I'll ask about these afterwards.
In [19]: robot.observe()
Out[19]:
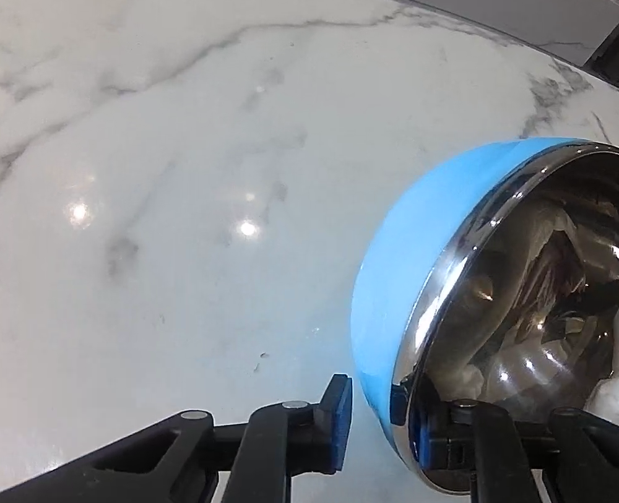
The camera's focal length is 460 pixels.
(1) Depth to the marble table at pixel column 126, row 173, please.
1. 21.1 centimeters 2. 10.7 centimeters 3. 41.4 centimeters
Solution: 1
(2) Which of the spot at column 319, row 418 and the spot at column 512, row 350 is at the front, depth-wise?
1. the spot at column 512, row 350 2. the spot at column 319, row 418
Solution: 2
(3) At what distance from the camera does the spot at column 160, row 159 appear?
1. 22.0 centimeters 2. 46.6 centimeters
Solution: 1
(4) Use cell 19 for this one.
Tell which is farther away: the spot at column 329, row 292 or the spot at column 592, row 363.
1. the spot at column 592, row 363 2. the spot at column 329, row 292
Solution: 2
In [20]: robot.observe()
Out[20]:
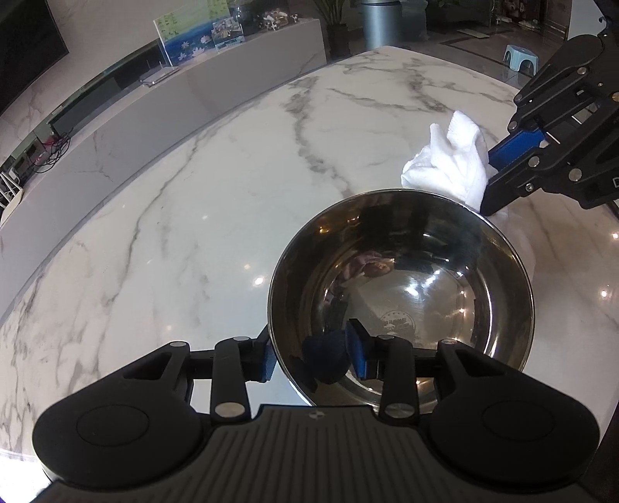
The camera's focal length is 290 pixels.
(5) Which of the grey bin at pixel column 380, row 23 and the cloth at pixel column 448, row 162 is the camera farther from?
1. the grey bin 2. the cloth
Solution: 1
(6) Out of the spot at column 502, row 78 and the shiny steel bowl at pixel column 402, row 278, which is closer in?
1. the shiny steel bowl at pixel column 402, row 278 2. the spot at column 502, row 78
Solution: 1
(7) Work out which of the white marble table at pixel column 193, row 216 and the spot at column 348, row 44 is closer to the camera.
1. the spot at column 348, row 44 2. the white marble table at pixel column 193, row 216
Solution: 2
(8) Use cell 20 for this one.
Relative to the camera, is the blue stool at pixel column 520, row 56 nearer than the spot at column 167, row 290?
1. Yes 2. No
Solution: 2
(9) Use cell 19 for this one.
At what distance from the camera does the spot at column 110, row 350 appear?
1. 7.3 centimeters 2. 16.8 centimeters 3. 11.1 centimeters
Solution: 2
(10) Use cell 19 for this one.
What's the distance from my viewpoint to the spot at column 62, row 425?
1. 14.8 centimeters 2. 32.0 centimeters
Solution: 1
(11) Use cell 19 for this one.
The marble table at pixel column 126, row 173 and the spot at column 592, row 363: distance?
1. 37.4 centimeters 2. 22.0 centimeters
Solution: 2
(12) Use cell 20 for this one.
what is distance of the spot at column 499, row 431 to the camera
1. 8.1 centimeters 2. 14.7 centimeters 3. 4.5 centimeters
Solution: 3
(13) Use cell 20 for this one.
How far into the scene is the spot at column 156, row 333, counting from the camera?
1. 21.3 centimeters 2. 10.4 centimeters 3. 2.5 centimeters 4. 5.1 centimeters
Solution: 1
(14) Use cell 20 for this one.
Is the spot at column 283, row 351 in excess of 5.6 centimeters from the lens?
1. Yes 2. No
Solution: 1
